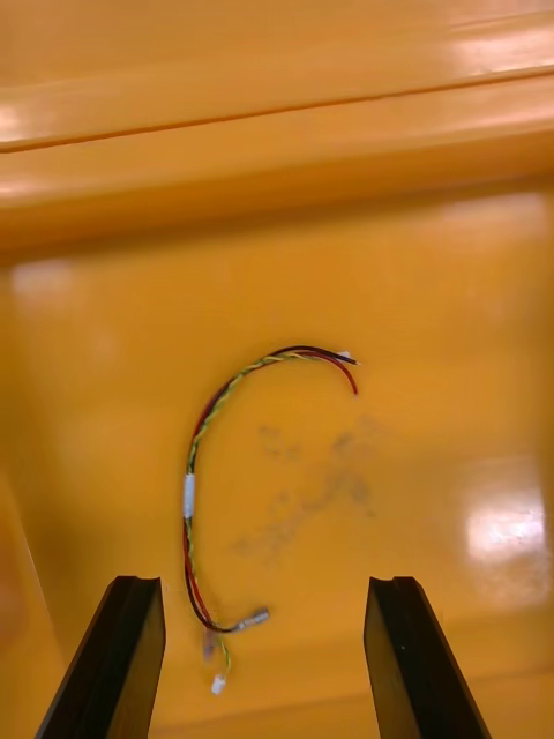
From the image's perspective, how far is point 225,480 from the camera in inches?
8.70

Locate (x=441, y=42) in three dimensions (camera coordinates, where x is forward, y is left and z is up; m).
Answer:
(0.126, -0.049, 0.092)

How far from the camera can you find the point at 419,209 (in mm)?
197

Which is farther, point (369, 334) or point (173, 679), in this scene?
point (173, 679)

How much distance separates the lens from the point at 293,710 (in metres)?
0.251

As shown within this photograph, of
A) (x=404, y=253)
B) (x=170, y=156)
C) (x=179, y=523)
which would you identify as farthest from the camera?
(x=179, y=523)

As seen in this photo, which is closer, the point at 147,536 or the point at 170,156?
the point at 170,156

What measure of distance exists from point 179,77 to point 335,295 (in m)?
0.107

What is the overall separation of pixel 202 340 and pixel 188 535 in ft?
0.320

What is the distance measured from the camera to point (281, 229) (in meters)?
0.196

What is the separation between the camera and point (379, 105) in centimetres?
12.9

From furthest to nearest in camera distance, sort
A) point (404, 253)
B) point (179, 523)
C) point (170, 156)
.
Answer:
point (179, 523) > point (404, 253) > point (170, 156)

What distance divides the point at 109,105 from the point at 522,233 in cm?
17.6

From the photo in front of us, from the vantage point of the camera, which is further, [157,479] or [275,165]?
[157,479]

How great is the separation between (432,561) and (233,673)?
4.87 inches

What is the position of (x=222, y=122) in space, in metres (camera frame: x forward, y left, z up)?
(0.128, 0.013, 0.070)

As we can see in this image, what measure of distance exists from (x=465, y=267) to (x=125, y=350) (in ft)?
0.517

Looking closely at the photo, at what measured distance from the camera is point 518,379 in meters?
0.218

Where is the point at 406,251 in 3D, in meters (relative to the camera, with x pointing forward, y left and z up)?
(0.201, -0.062, 0.052)

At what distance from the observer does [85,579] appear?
0.229 m

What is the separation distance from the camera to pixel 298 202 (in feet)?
0.597

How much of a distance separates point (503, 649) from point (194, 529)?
18.8cm

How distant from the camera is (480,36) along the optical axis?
4.98 inches
